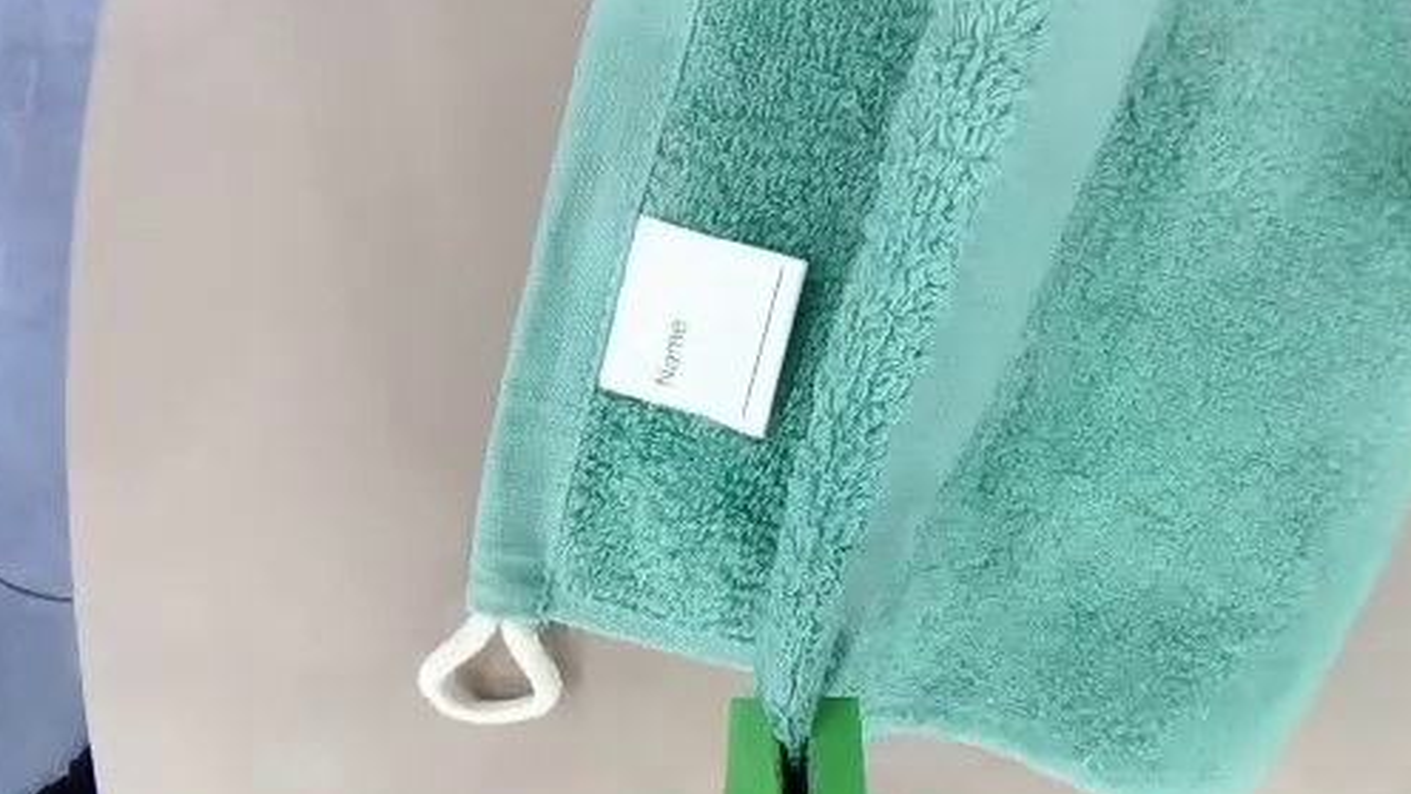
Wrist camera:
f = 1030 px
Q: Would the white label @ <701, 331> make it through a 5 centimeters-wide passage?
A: Yes.
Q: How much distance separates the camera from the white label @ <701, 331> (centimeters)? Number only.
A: 17.8
